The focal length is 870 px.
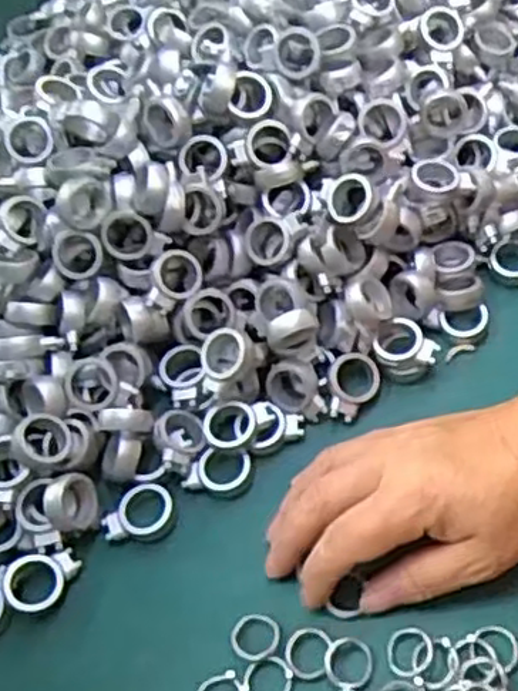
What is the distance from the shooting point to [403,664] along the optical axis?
36.8 centimetres

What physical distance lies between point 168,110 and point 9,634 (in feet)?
0.874

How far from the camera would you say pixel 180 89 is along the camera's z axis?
45.7cm

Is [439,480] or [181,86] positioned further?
[181,86]

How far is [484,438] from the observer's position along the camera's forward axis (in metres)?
0.363

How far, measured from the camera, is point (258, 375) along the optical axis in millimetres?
449

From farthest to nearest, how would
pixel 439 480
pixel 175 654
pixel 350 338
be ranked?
pixel 350 338 > pixel 175 654 > pixel 439 480

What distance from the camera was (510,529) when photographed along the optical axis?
13.74 inches

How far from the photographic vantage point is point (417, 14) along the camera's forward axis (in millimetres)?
486

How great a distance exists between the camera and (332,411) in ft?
1.419

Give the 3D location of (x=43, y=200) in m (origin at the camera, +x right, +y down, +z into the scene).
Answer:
(-0.114, -0.078, 0.485)

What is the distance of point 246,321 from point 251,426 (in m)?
0.059

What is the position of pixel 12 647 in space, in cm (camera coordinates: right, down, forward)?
(-11.0, 13.6, 40.9)

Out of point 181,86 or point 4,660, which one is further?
point 181,86

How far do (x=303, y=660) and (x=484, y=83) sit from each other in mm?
334

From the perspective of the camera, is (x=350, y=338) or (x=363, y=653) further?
(x=350, y=338)

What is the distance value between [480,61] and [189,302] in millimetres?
222

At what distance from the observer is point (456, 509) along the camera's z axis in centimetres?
34.8

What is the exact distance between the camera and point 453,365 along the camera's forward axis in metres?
0.444

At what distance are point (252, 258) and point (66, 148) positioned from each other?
119 mm

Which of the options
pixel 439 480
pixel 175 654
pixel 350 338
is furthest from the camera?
pixel 350 338

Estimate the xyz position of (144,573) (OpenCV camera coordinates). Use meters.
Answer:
(-0.052, 0.107, 0.417)

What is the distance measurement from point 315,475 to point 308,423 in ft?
0.186
